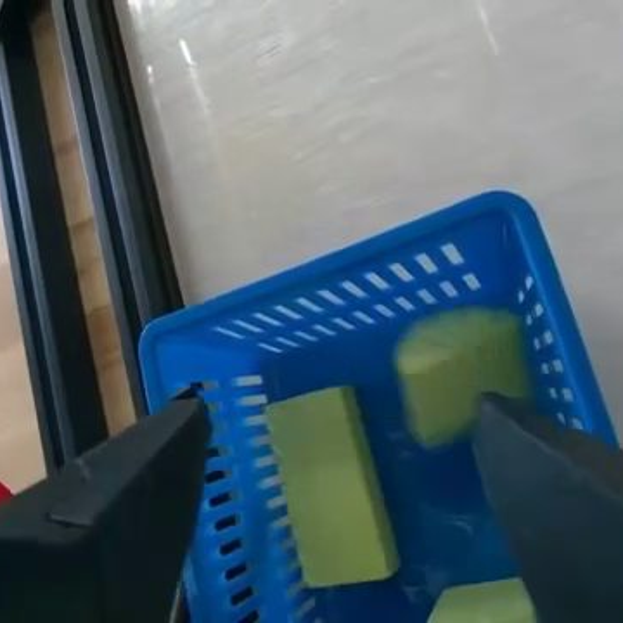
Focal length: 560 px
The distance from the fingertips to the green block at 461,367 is 0.06 m.
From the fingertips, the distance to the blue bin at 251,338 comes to 0.07 m.
